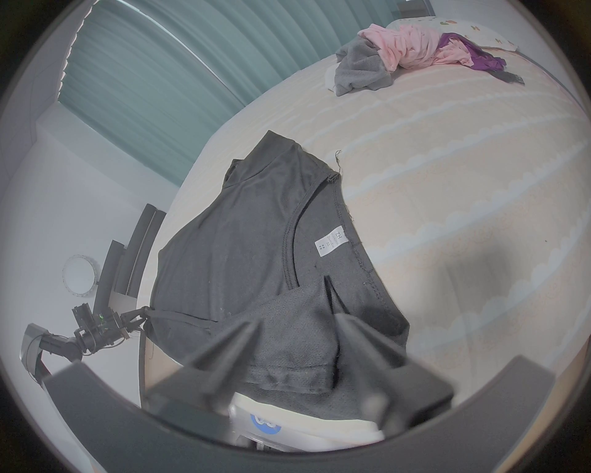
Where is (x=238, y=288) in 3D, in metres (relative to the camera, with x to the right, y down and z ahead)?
(-0.073, 0.066, 0.193)

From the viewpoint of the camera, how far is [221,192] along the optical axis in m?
0.34

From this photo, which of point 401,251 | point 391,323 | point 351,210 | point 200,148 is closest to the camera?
point 391,323

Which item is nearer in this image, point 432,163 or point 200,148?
point 432,163

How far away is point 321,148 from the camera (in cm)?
22.5

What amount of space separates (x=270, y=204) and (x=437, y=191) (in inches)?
8.02

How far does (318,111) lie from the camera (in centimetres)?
28.6

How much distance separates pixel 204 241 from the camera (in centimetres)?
29.5

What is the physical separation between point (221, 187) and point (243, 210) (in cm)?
17.6

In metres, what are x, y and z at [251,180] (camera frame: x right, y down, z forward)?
(-0.084, -0.105, 0.286)

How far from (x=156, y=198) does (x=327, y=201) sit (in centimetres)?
259.0

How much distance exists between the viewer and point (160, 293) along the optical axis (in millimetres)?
360

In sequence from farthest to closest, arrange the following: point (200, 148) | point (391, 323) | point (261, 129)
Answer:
point (200, 148) > point (261, 129) > point (391, 323)

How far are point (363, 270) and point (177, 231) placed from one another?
0.57m

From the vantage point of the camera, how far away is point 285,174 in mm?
238

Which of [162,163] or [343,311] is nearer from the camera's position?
[343,311]

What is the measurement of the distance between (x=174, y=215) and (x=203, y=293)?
571mm

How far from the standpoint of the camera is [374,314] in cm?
10.5

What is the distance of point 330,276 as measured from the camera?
139mm

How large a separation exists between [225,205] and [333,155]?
8.74 inches

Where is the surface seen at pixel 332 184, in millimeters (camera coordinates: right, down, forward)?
(45, -62, 183)

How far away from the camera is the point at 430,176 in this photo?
123 mm
